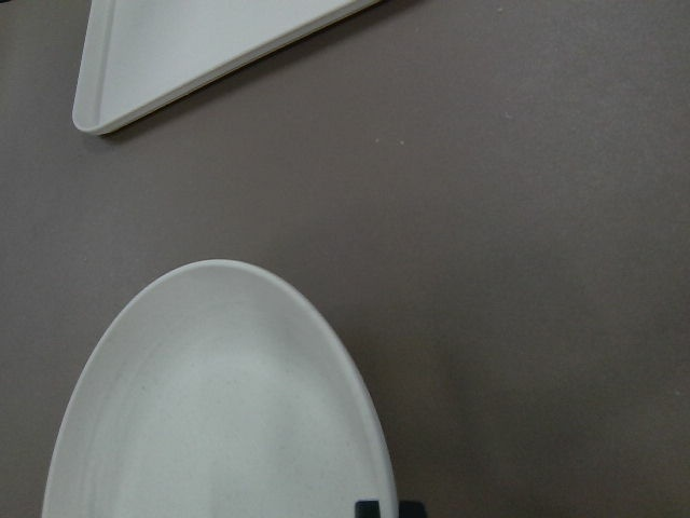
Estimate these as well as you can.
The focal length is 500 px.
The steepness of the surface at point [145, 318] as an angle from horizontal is 47°.
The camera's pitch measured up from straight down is 33°.
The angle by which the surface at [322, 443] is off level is 14°.
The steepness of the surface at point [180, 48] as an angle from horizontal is 0°.
